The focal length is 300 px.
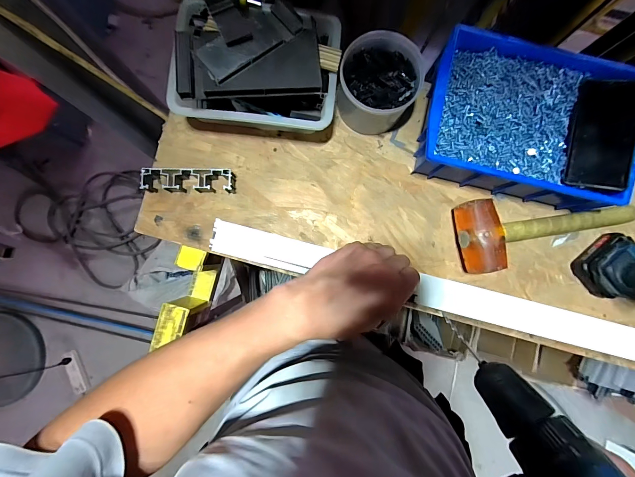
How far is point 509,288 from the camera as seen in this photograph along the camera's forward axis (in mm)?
491

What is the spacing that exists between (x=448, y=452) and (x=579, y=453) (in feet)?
0.43

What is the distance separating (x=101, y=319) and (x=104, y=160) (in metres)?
0.74

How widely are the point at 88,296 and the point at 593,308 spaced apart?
1749 millimetres

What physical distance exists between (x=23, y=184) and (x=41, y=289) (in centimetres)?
48.7

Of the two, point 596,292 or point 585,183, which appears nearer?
point 585,183

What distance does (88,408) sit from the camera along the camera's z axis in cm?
24.4

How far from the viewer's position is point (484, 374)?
0.798 feet

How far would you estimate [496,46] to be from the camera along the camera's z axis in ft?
1.45

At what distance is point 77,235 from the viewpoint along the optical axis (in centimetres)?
140.1

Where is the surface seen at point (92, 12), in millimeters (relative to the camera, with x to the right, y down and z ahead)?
(-902, -906, 1198)

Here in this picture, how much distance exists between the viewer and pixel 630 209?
46.6 centimetres

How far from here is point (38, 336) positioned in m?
1.36

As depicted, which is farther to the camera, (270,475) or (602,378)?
(602,378)

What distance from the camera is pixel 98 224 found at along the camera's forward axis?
132.9cm

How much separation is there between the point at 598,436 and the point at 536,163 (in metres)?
1.65

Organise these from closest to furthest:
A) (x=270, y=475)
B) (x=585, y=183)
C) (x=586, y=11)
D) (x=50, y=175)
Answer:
(x=270, y=475)
(x=585, y=183)
(x=586, y=11)
(x=50, y=175)

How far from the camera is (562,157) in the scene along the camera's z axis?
0.44 meters

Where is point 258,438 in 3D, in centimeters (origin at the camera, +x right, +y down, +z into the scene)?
(-4.9, 16.5, 24.6)

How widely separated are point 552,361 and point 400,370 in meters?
1.03

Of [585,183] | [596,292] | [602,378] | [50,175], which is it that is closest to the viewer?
[585,183]

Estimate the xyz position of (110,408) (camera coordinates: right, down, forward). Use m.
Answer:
(-0.167, 0.137, 0.242)

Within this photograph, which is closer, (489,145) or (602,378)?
(489,145)
